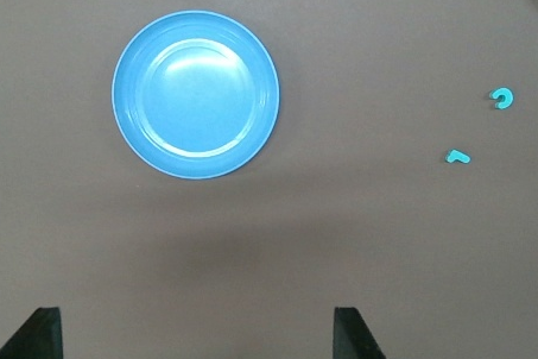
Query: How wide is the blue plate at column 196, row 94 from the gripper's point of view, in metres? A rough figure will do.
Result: 0.20
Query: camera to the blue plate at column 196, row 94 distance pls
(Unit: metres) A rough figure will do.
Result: 0.56
